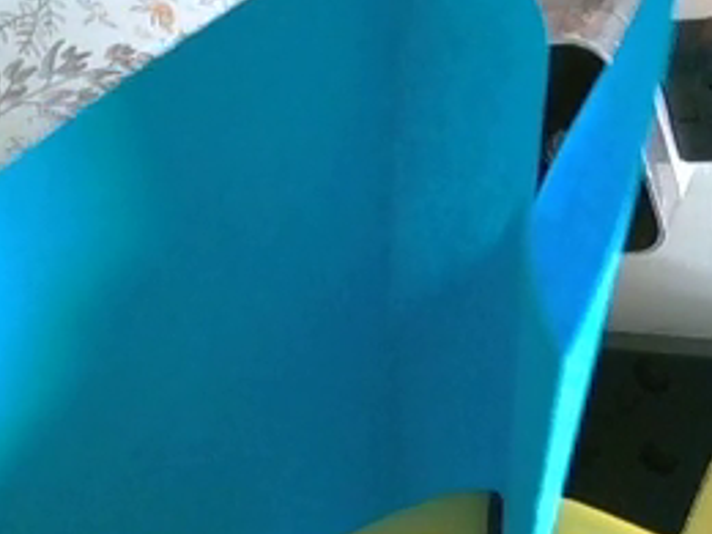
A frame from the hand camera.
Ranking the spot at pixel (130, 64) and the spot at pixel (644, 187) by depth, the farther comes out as the spot at pixel (130, 64).
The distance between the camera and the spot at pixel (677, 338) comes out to 18.1 cm.
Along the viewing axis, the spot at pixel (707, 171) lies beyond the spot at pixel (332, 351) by 6.2 cm.
